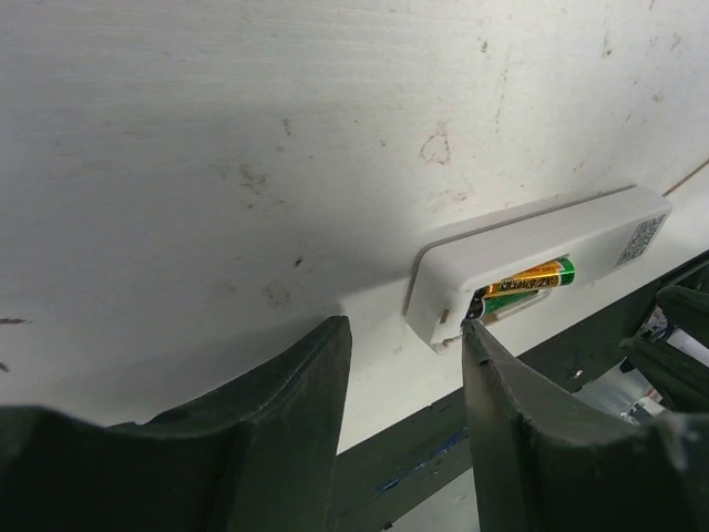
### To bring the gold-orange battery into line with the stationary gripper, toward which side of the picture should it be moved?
left

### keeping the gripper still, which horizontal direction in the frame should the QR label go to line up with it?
left

